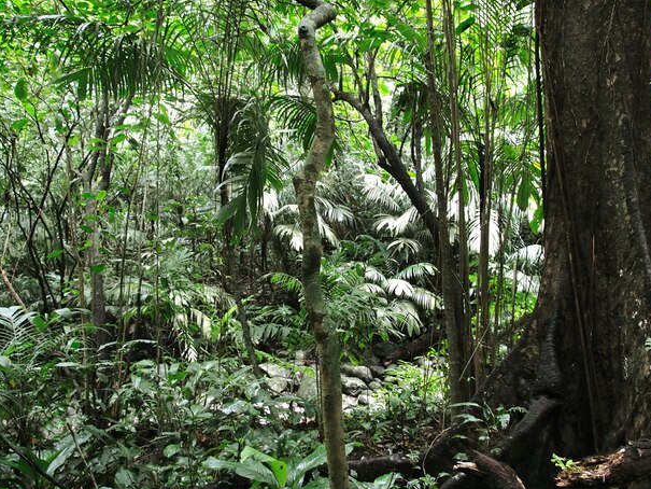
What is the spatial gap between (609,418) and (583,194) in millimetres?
883

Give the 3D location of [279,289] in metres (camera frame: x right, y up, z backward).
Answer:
(-0.69, -0.67, -8.48)

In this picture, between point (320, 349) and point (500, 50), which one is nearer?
point (320, 349)

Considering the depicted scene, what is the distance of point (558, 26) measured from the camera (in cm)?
241

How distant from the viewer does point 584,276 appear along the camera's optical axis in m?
2.22

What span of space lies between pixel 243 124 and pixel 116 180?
9.72 ft

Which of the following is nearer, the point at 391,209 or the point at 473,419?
the point at 473,419

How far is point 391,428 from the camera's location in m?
3.25

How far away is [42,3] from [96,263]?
108 inches

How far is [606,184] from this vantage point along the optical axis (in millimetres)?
2181

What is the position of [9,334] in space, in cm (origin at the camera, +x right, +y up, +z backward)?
(-146, -42, -269)

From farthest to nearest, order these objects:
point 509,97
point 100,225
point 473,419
point 100,225, point 509,97, point 473,419

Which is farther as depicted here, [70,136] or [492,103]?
[70,136]

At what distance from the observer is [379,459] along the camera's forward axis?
2404mm

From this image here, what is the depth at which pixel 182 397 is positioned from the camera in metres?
2.76

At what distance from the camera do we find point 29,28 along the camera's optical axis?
12.3ft

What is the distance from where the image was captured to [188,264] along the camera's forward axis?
14.3ft

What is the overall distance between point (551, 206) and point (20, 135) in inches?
209

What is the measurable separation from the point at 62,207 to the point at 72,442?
2.38 metres

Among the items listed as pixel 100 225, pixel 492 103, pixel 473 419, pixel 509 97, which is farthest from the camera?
pixel 100 225

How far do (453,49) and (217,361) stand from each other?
1.88m

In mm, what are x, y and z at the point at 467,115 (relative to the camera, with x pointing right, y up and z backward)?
(813, 736, -3143)

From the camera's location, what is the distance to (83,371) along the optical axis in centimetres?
273
